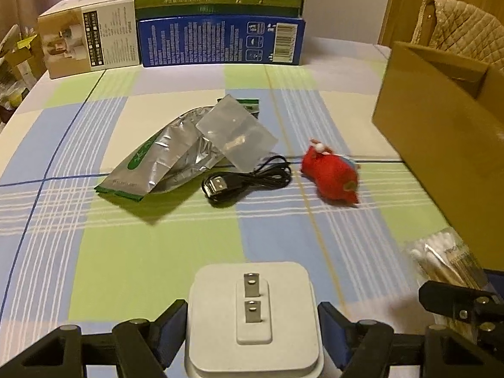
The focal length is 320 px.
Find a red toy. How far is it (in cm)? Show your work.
Pixel: (331, 172)
Opposite edges: (319, 195), (343, 157)
Size in the image = sqrt((343 - 319)**2 + (195 - 157)**2) = 45 px
Physical size ~ 4.4 cm
Distance from the camera = focal length * physical size / size in the image = 320 * 4.4 / 45 = 31.3 cm
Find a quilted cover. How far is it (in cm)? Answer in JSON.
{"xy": [473, 31], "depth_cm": 57.3}
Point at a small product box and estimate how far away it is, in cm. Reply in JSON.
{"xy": [91, 39], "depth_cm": 42.6}
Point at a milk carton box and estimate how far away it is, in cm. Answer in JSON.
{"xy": [220, 10], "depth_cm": 42.8}
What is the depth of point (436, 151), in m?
0.304
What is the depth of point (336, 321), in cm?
11.7
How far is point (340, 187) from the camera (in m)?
0.293
